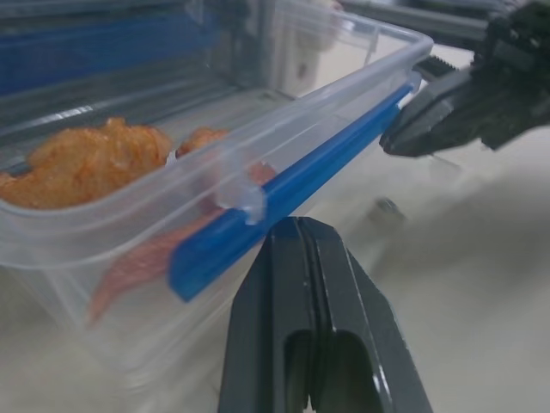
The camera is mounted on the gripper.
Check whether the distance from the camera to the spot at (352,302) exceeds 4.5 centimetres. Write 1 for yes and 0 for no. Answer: 1
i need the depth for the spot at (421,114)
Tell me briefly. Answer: Close to 16.4 centimetres.
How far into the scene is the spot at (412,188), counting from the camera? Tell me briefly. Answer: Close to 23.9 centimetres.
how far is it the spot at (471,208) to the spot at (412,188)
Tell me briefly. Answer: 4.0 centimetres or so.
